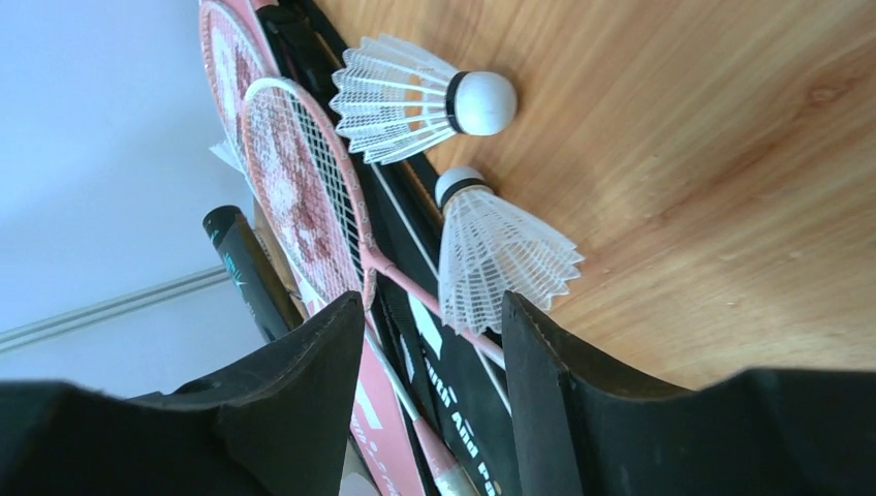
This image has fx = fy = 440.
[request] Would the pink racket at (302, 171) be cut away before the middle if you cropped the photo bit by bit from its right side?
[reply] No
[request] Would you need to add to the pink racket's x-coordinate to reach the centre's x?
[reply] Yes
